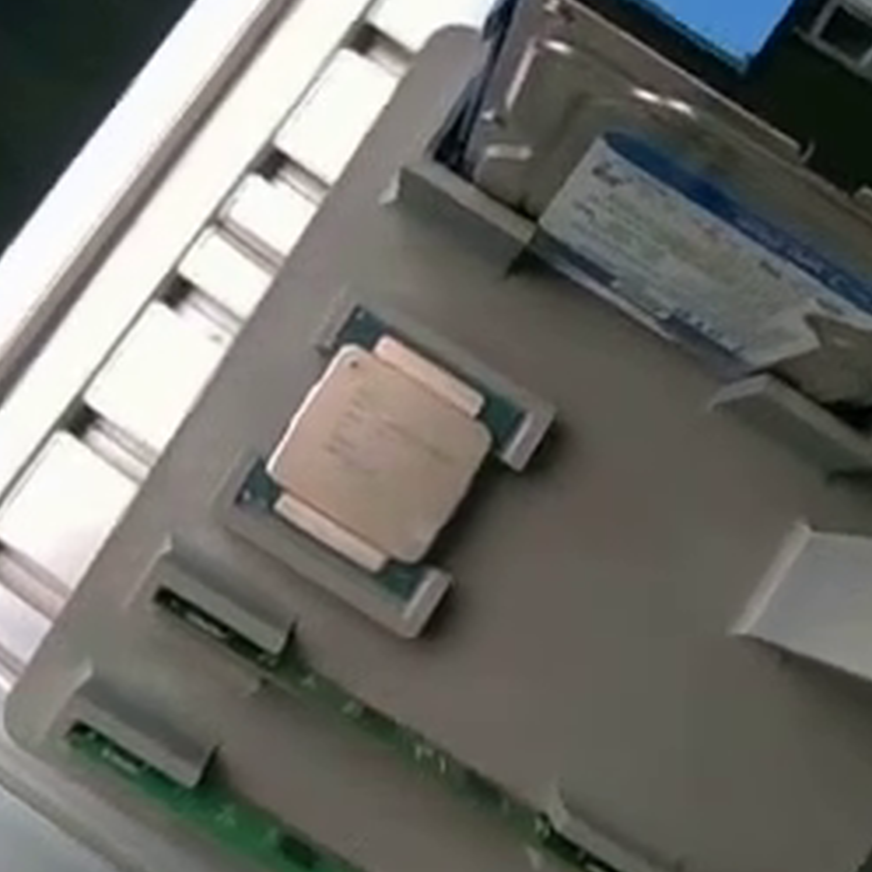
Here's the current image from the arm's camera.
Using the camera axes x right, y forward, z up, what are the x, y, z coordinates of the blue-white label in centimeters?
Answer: 5.9, 24.2, 3.3
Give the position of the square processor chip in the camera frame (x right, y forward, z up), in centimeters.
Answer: -0.3, 32.3, -0.4
